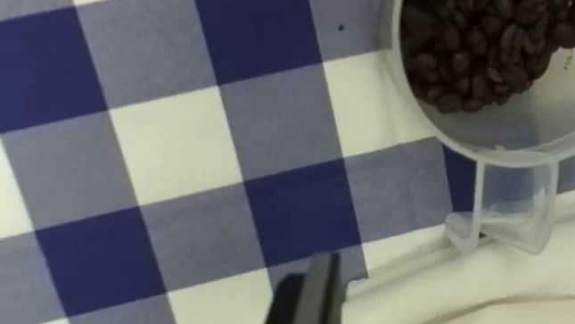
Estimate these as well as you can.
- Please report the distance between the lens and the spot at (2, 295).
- 299 mm
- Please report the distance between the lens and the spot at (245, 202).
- 289 mm
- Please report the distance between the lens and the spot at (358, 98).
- 278 mm
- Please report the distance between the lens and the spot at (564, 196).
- 284 mm
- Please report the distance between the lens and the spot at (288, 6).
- 272 mm
